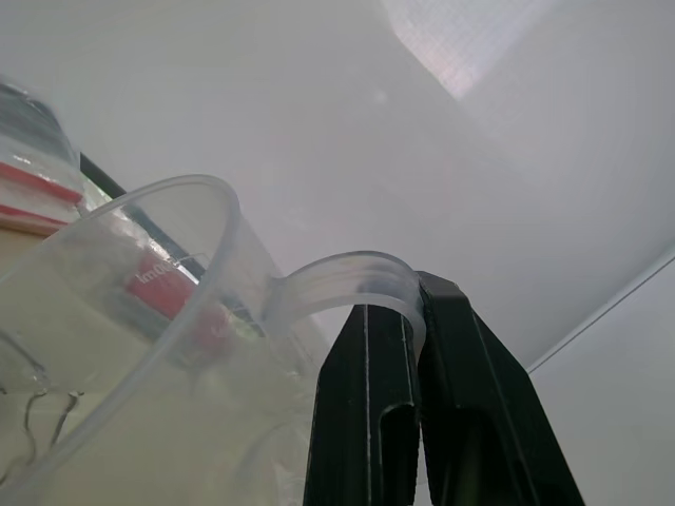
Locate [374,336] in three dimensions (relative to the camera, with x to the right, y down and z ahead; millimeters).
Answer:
(7, 14, 70)

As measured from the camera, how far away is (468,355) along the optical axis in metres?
0.066

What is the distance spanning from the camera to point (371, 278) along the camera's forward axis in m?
0.082

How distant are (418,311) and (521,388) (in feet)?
0.067

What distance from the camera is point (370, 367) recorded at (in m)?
0.065

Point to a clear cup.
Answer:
[137, 315]

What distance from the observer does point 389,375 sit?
0.209 feet

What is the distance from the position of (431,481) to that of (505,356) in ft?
0.079

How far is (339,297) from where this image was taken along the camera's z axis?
0.080m

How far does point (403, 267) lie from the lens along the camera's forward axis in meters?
0.087

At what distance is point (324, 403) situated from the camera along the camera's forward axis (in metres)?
0.063

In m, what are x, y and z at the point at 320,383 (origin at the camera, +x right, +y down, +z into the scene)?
(-0.002, 0.021, 0.067)

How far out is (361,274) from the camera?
0.083 m
